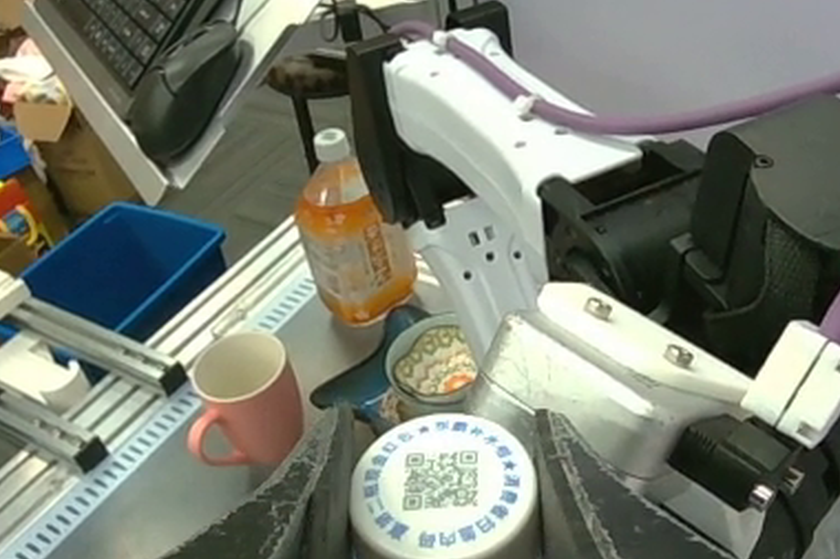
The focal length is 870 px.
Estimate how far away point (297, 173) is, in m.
2.69
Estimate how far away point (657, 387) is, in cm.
16.6
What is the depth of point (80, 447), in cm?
79.6
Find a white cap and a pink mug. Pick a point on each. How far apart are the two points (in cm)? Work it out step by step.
White cap: pixel (330, 144), depth ≈ 79.9 cm
Pink mug: pixel (242, 376), depth ≈ 76.5 cm
Difference in the image plane ≈ 22.4 cm
Depth difference = 79.9 − 76.5 = 3.4 cm
Distance = √(difference in the image plane² + depth difference²) = √(22.4² + 3.4²) = 22.7 cm
